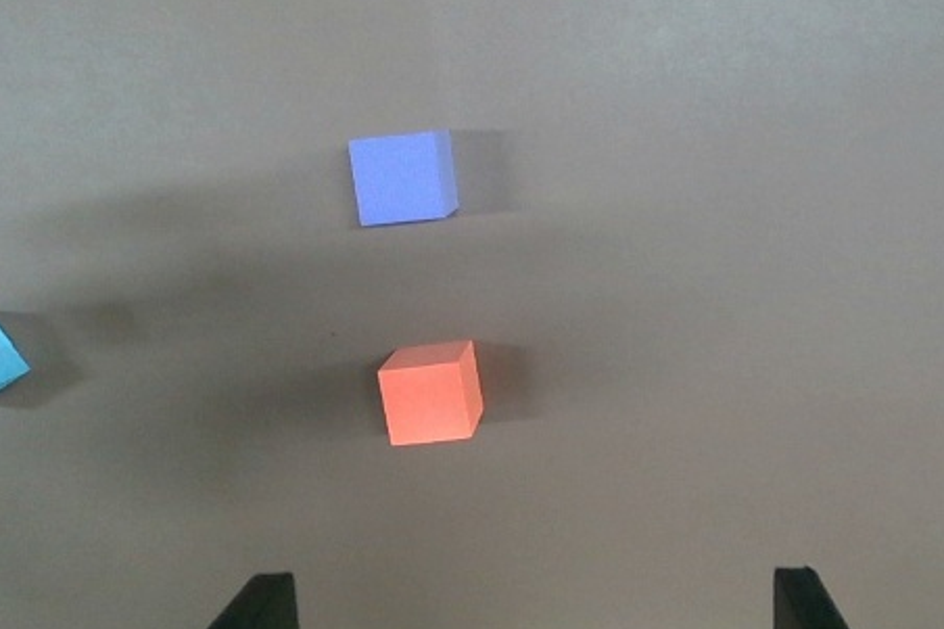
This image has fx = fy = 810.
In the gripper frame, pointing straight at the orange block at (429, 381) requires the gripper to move down.
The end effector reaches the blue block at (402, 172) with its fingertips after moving 114 mm to the left, 94 mm up and 405 mm forward.
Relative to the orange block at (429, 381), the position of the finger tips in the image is lower.
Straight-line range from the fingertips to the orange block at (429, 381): 441 mm.
